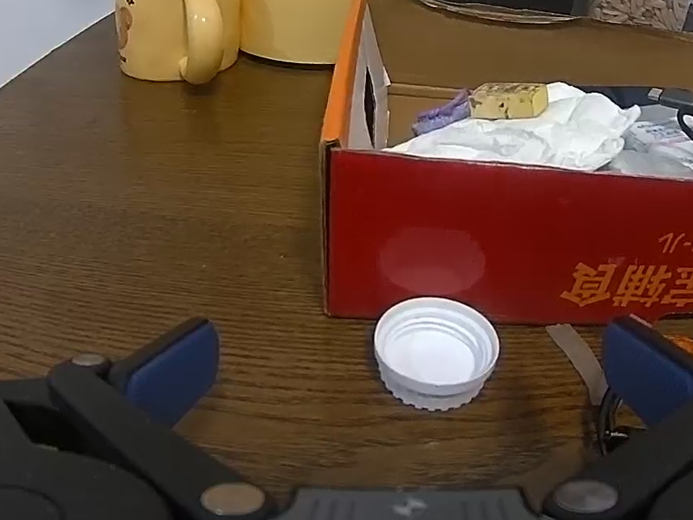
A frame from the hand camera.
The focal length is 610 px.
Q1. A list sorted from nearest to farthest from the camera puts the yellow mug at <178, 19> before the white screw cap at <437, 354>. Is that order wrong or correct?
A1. wrong

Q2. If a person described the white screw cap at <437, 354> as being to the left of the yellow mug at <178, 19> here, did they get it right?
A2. no

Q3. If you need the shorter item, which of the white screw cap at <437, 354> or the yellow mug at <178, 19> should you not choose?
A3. the yellow mug

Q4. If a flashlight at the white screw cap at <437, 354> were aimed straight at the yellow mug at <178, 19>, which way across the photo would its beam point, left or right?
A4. left

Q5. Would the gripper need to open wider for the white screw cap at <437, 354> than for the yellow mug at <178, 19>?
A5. no

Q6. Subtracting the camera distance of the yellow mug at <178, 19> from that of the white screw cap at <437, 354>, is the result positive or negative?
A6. negative

